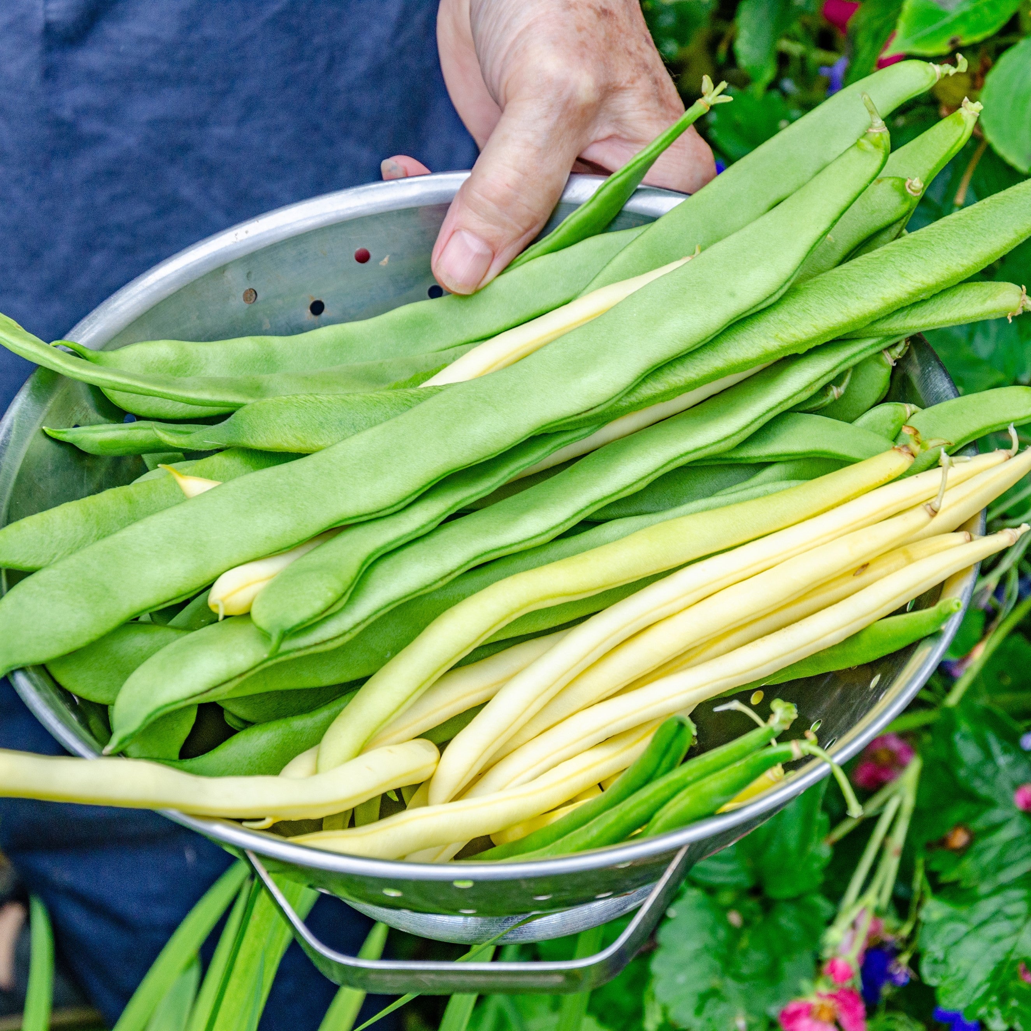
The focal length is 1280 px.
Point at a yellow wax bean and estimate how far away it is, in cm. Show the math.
Pixel: (583, 585)
Opposite edges: (323, 737), (904, 448)
Size in pixels = sqrt((904 - 323)^2 + (737 - 448)^2) = 649 px
Physical size ≈ 18.1 cm
Depth = focal length * physical size / size in pixels = 1280 * 18.1 / 649 = 35.7 cm
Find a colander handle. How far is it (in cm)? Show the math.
Pixel: (483, 973)
Opposite edges: (312, 961), (647, 939)
Size in pixels = sqrt((647 - 312)^2 + (961 - 939)^2) = 336 px
Physical size ≈ 9.7 cm
Depth = focal length * physical size / size in pixels = 1280 * 9.7 / 336 = 37.0 cm
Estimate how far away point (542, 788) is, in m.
0.35
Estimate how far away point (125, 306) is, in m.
0.41
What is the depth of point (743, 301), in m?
0.36
